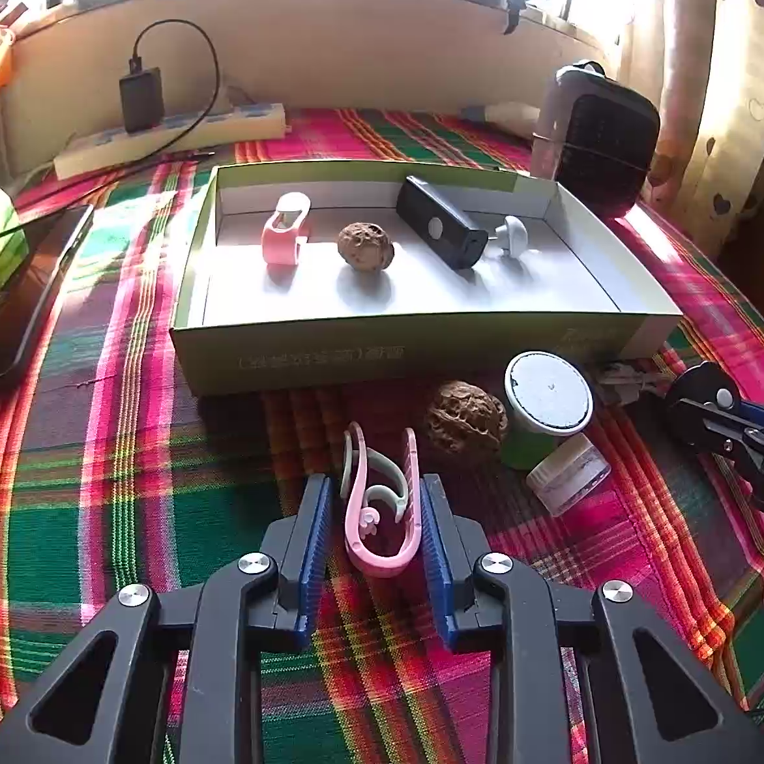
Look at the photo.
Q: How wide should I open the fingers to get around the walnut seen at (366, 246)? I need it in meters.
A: 0.025
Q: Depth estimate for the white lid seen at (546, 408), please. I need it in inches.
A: 4.8
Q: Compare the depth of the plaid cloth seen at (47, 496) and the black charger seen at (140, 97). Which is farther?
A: black charger
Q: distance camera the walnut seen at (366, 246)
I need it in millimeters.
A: 183
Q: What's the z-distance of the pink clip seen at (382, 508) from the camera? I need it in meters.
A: 0.123
